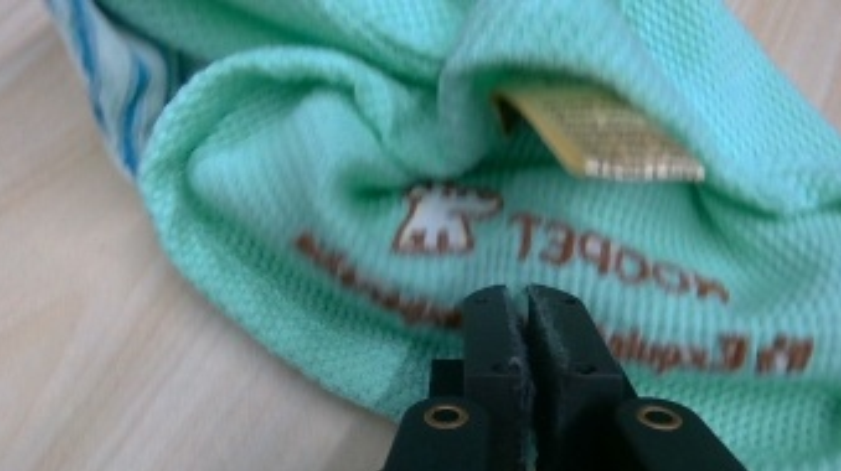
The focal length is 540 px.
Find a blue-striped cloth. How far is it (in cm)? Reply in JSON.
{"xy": [125, 83], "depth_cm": 9.8}
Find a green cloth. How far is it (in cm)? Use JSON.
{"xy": [782, 283], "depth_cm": 10.1}
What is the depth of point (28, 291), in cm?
11.5
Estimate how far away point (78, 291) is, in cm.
11.5
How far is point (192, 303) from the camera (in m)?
0.116
